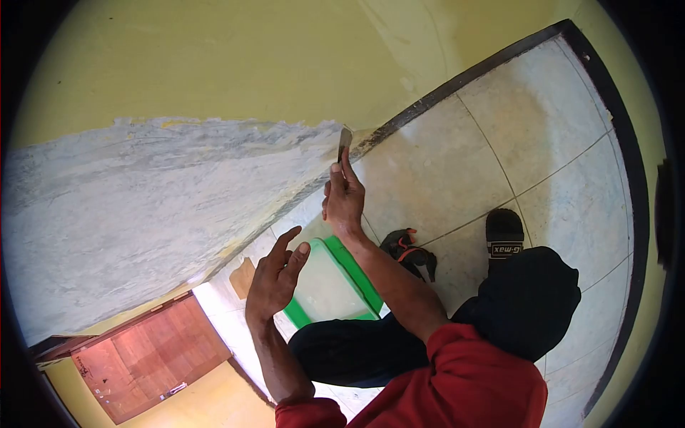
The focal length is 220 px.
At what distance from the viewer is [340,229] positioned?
358 millimetres

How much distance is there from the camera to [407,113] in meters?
0.438

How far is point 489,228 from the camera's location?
1.423 feet

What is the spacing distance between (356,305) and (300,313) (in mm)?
241

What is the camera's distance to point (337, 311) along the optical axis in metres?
0.704

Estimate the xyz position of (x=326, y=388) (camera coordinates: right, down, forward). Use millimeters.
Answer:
(-69, 1069, 1030)

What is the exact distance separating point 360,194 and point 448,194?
0.268 metres

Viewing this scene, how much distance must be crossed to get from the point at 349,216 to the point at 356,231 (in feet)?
0.090

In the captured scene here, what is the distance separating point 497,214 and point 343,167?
372 mm

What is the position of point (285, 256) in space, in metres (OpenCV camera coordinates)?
(-0.076, 0.059, 0.305)

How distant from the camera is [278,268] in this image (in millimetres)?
278

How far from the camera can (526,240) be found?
0.383 m

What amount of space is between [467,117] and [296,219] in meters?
0.629

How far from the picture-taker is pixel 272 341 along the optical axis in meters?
0.269

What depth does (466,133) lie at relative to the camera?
1.401ft

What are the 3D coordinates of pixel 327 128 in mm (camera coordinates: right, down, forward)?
(-17, -132, 319)

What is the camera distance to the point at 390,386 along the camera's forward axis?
24.1 centimetres
